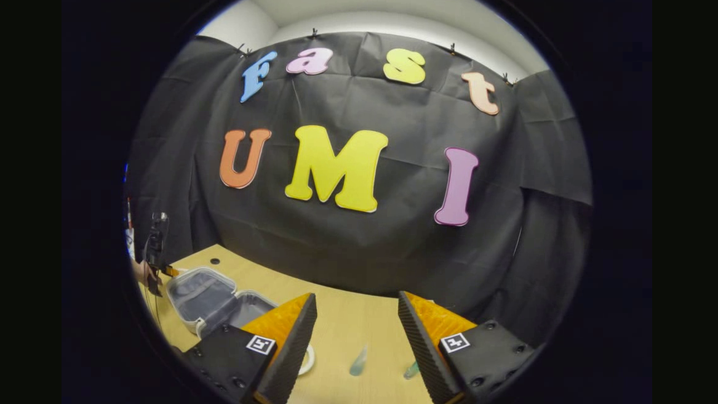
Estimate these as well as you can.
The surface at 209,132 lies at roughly 88.2 cm from the camera.
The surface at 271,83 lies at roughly 82.6 cm from the camera.
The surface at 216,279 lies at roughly 52.2 cm from the camera.
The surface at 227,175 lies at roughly 85.0 cm from the camera.
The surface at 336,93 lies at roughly 75.1 cm from the camera.
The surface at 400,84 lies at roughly 71.5 cm from the camera.
